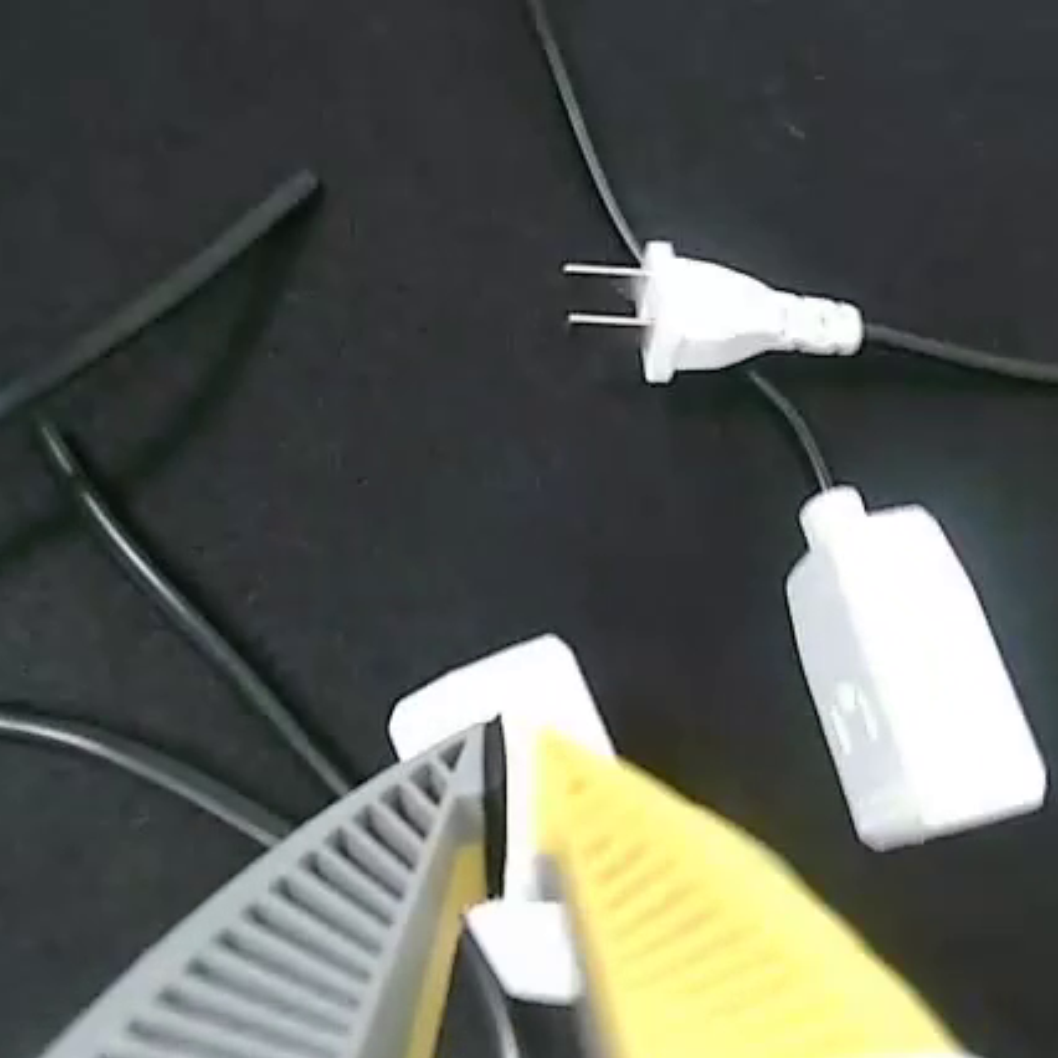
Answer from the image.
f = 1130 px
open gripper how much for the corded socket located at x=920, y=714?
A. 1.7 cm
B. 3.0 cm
B. 3.0 cm
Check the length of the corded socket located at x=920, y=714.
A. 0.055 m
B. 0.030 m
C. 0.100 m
A. 0.055 m
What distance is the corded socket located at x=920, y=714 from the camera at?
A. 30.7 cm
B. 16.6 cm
B. 16.6 cm
